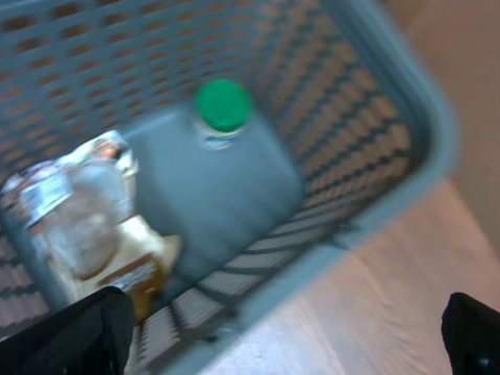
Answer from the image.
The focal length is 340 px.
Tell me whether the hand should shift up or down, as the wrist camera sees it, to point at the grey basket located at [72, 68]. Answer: up
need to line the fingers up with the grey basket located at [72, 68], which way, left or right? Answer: left
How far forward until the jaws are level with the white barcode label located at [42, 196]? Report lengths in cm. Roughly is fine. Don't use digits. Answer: twenty-seven centimetres
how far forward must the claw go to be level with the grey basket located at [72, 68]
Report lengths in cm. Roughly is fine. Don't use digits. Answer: twenty-seven centimetres
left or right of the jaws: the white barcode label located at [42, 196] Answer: left
